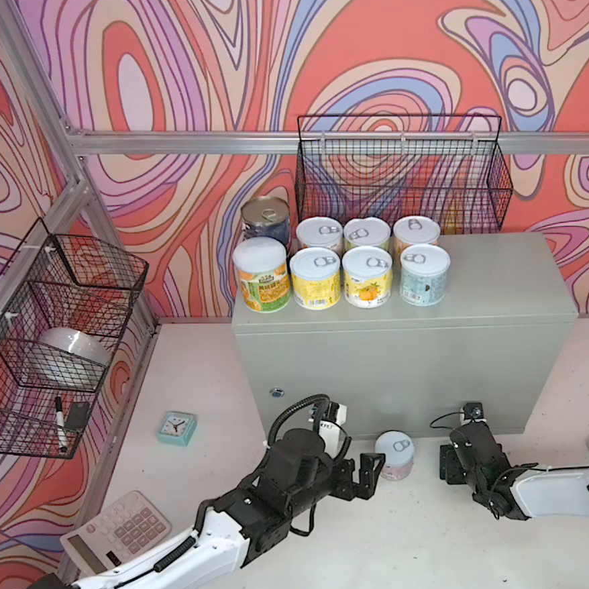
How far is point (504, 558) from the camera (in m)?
0.857
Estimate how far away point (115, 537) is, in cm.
85.8
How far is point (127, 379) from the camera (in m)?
1.168
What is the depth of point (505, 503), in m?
0.714
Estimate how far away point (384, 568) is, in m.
0.851
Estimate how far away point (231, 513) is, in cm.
58.8
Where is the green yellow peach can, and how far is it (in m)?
(265, 295), 0.728 m
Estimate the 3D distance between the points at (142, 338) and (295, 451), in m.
0.816
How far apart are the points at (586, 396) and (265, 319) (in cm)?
74.2
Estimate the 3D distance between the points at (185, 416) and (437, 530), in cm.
55.6
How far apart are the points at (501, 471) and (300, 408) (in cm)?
35.9
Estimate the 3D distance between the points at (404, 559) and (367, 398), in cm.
32.5
